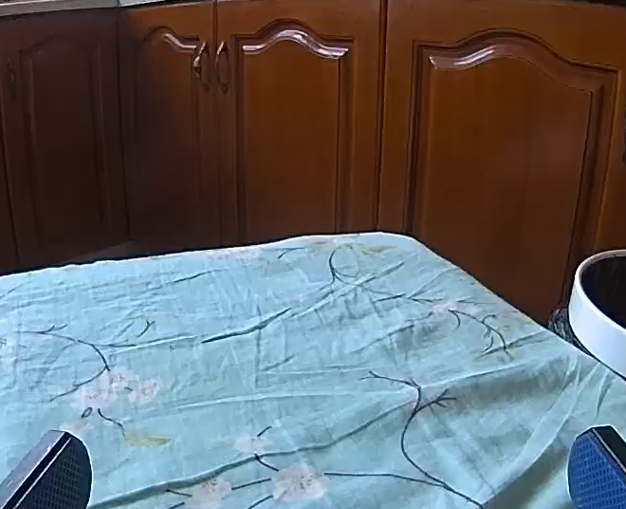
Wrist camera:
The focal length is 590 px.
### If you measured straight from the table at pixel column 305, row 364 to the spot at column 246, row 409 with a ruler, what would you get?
Approx. 2.3 inches.

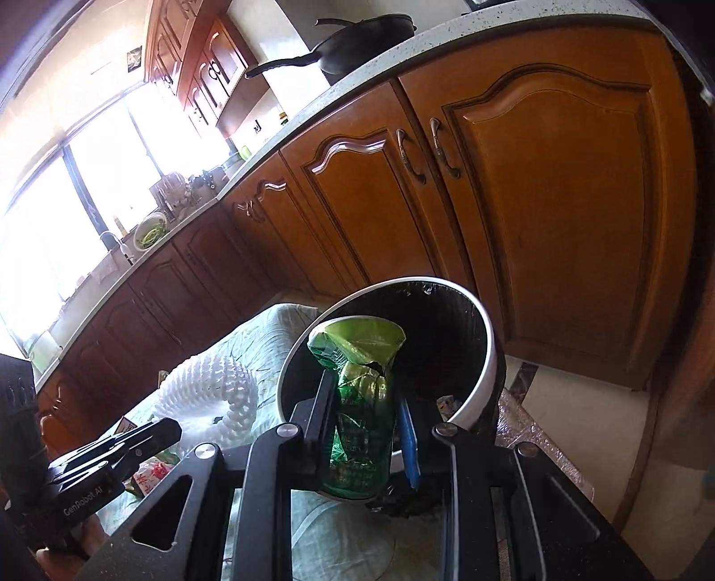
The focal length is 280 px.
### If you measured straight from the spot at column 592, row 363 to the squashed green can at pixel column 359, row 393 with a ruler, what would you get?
Approx. 24.3 inches.

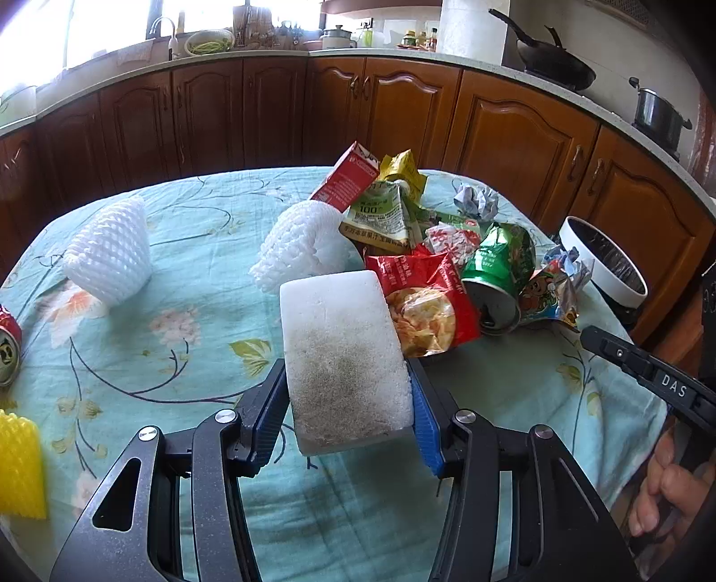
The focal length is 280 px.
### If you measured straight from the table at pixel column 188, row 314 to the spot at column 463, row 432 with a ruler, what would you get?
Approx. 7.2 inches.

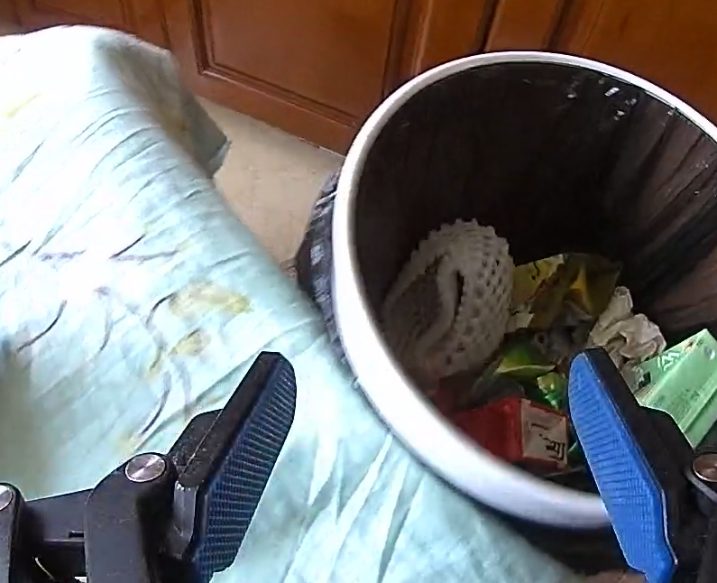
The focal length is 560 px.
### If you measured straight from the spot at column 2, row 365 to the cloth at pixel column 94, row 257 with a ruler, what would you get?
Approx. 2.2 inches.

